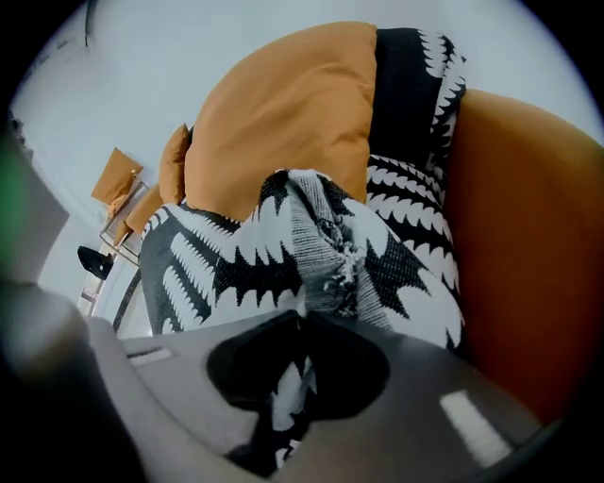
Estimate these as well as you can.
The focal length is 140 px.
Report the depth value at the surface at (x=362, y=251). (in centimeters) Approximately 10.5 cm.
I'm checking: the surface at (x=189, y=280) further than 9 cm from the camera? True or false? True.
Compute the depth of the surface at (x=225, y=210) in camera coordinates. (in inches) Approximately 10.3 in.
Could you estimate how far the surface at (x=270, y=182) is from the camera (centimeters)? Approximately 11.6 cm.
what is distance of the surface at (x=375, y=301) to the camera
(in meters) Approximately 0.096 m.
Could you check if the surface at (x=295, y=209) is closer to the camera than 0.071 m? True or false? False.
